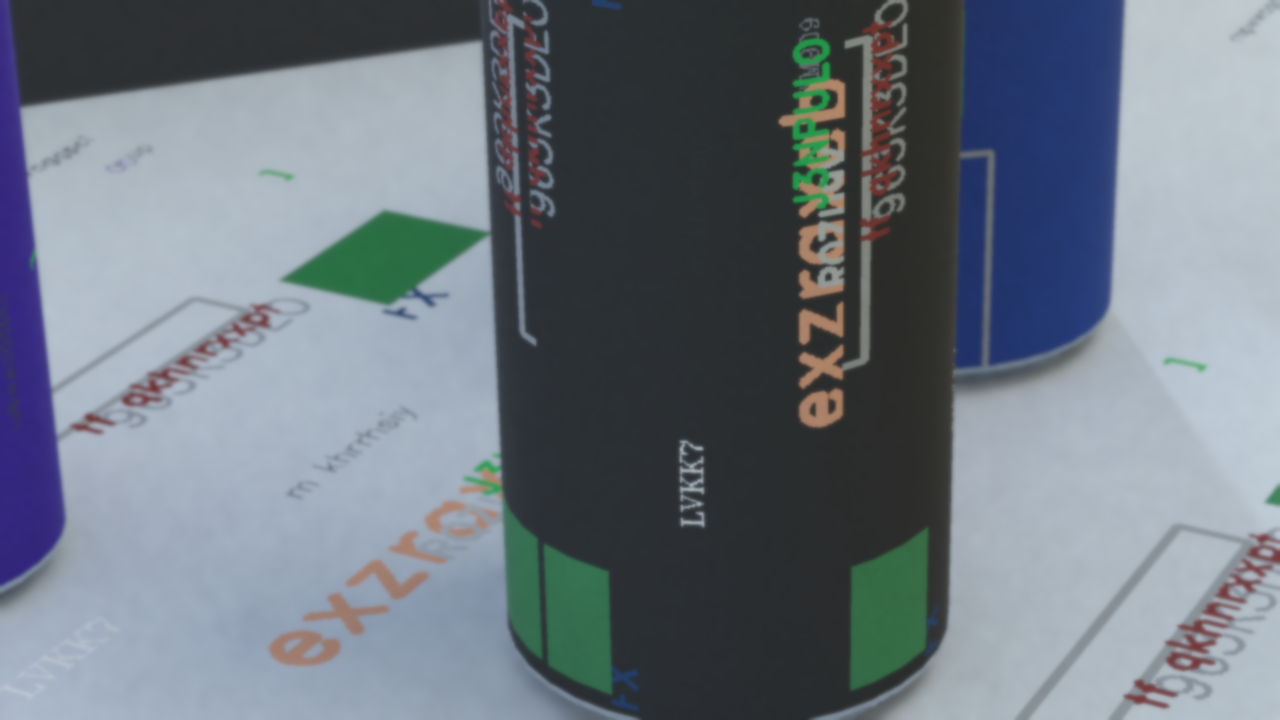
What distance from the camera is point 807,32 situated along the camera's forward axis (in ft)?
1.385

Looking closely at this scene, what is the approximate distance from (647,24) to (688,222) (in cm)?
2.8

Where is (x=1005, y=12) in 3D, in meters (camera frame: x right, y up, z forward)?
(0.060, 0.057, 0.539)

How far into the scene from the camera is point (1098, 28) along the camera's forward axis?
1.813ft

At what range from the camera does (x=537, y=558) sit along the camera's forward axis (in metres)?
0.471

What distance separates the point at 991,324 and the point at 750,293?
13.5cm

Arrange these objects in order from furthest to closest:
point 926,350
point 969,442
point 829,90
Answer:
1. point 969,442
2. point 926,350
3. point 829,90

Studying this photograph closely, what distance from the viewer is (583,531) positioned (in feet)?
1.512

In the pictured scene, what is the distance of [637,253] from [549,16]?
3.3 cm

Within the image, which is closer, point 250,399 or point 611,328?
point 611,328

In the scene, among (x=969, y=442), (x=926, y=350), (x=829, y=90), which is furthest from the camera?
(x=969, y=442)

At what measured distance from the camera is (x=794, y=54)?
1.388ft

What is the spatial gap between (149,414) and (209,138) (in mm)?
124

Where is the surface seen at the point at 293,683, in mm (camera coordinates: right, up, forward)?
(-51, -48, 489)

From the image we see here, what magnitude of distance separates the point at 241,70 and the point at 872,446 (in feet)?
0.956

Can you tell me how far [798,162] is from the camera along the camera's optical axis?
0.430 meters

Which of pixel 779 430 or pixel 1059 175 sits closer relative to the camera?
pixel 779 430

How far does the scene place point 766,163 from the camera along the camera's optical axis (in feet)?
1.407

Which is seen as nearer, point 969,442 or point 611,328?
point 611,328

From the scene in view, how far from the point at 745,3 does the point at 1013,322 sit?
0.523ft

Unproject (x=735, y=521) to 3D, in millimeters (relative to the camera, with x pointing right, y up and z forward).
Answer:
(13, -22, 452)

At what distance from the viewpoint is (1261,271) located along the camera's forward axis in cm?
61.1

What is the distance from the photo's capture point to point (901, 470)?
460 millimetres
